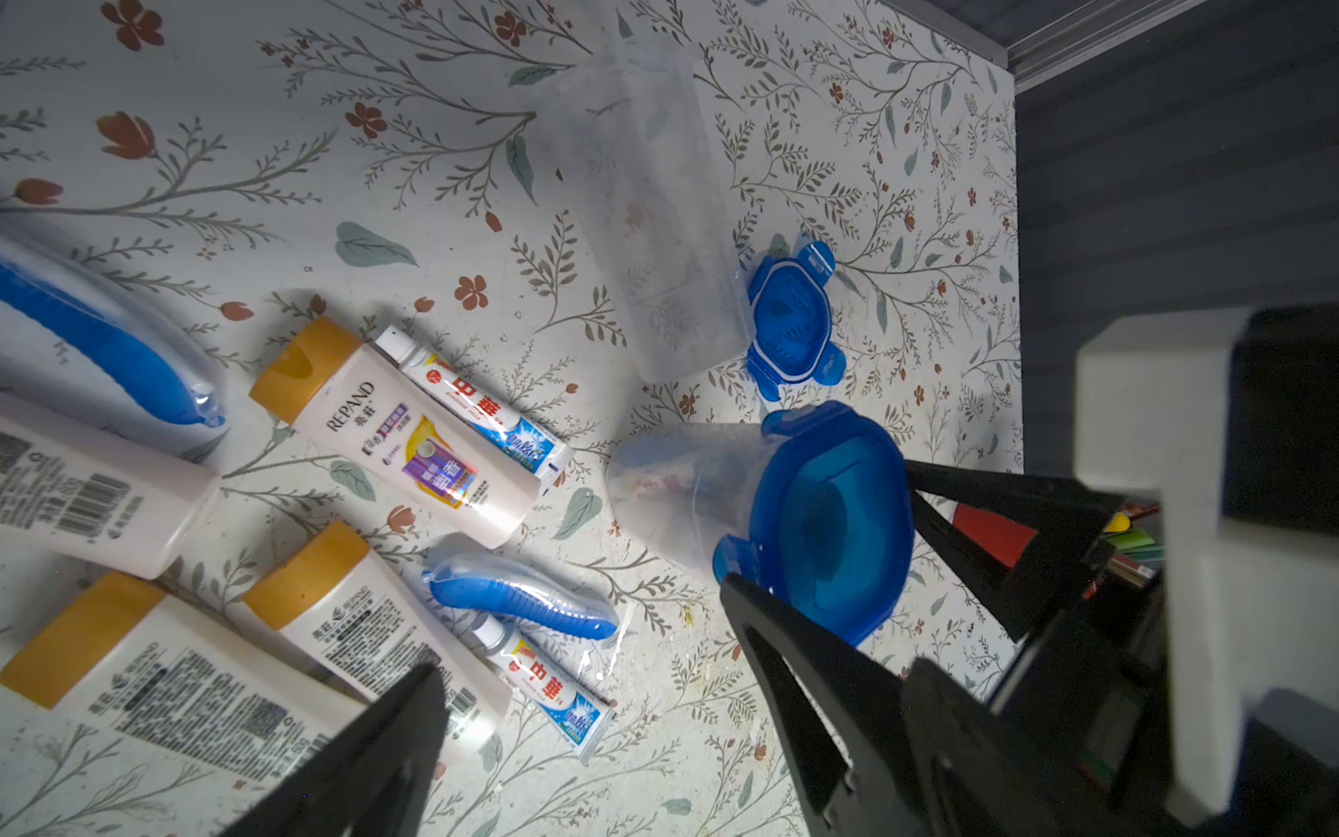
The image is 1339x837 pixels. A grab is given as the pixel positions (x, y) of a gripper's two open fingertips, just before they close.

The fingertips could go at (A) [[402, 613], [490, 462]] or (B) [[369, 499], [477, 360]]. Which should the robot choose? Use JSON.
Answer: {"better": "B", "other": "finger_hits_object"}

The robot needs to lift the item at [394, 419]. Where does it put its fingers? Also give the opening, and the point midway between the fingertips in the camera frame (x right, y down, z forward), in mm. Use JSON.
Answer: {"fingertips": [[379, 508], [487, 365]], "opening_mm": 79, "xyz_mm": [-111, 6, 226]}

